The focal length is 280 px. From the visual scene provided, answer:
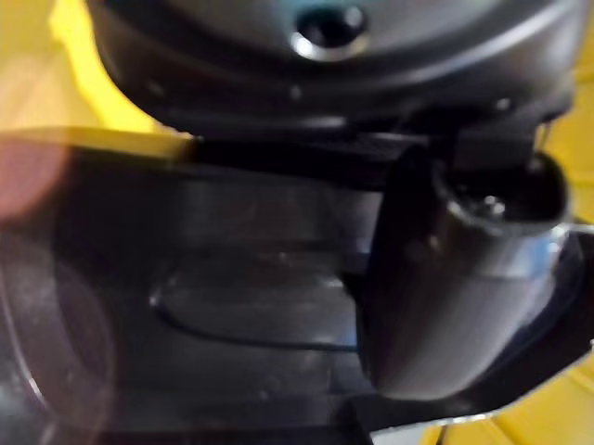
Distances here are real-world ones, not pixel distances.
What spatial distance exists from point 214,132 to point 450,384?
0.237ft

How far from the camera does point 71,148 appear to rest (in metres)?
0.075

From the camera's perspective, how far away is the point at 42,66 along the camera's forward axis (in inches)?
5.37

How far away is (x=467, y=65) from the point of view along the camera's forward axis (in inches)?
1.40

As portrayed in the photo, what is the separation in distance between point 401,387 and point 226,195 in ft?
0.223

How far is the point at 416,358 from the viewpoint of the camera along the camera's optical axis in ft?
0.198

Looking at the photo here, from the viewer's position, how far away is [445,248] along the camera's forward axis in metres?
0.045

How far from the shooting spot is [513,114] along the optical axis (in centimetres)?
4.0

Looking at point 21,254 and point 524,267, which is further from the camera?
point 21,254

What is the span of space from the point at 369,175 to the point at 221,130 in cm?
3.8

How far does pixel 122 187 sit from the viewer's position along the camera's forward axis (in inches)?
3.12

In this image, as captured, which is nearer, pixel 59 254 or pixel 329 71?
pixel 329 71

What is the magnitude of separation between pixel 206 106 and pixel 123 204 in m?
0.055

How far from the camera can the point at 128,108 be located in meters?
0.127

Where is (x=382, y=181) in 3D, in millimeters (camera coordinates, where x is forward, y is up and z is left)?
(71, 14, -19)

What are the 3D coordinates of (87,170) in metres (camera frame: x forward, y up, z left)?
(0.077, 0.019, 0.062)

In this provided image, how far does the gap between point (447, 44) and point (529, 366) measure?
13.7 centimetres

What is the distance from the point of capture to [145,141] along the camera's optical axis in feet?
0.247

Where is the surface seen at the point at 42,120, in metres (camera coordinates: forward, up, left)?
(0.144, 0.061, 0.140)

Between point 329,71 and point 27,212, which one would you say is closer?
point 329,71

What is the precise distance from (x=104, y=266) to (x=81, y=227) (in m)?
0.014
